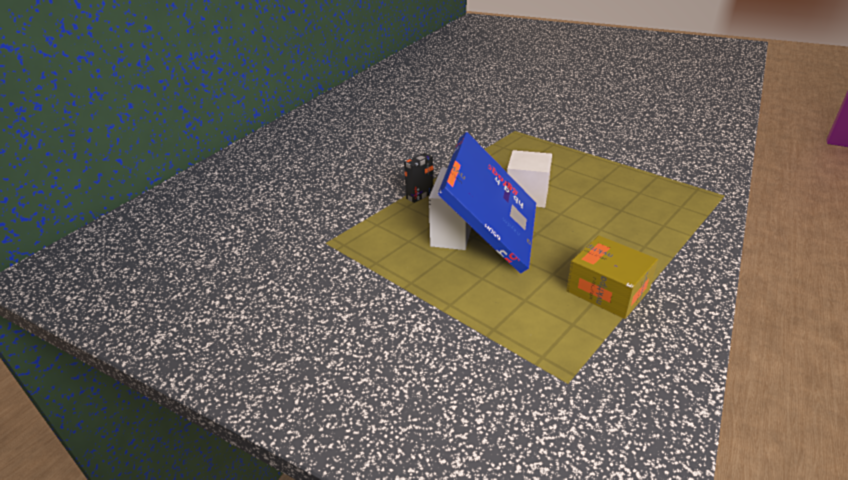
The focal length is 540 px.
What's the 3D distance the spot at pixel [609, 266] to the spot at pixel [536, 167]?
20.6 cm
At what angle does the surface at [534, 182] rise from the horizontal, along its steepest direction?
90 degrees
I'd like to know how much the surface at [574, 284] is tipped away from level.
90 degrees
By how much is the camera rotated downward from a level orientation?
36 degrees
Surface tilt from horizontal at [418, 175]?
90 degrees
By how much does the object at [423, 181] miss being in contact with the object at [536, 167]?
10.4 cm
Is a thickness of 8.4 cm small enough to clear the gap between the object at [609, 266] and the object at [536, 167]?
Yes
